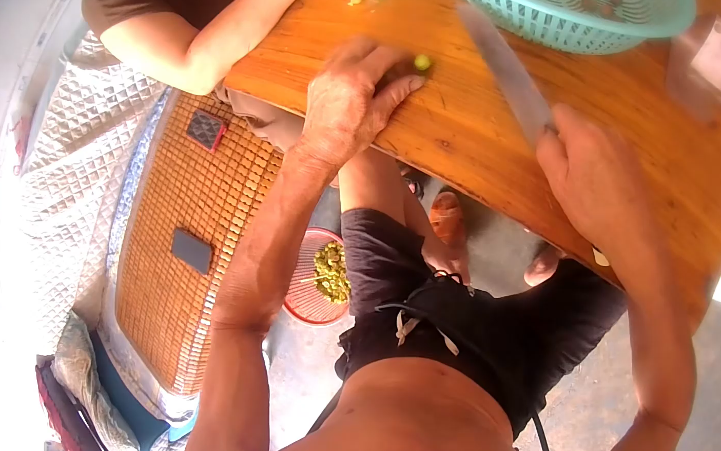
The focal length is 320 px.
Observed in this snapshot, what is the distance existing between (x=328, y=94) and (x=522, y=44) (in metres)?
0.20

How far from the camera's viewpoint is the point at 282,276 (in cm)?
32.9

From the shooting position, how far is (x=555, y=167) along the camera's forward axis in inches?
7.66

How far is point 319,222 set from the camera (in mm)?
1082

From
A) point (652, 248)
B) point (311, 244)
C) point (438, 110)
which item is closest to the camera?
point (652, 248)

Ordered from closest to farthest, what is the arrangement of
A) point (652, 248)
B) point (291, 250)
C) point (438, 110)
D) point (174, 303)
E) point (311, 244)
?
1. point (652, 248)
2. point (438, 110)
3. point (291, 250)
4. point (174, 303)
5. point (311, 244)

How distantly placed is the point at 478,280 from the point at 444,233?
0.551ft

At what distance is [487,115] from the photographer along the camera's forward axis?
0.884 feet

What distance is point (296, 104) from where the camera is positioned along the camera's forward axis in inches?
13.65

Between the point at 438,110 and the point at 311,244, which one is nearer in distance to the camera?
the point at 438,110

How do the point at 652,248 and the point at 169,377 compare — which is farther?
the point at 169,377

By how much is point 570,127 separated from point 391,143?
0.551 ft

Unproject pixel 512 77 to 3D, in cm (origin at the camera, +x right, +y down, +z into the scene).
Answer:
(12.6, -13.2, 22.9)

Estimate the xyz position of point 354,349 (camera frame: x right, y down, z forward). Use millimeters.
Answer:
(-12, 208, 503)

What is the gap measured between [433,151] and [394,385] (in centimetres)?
29.0

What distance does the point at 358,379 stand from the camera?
0.40 m

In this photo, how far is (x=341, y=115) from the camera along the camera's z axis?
10.42 inches

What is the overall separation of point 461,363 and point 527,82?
1.194 feet

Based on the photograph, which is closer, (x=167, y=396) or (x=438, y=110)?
(x=438, y=110)

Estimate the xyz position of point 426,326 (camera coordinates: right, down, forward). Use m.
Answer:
(0.098, 0.152, 0.451)

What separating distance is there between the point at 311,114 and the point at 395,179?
325 mm

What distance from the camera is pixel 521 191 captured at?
256mm

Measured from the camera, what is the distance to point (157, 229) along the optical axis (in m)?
0.80
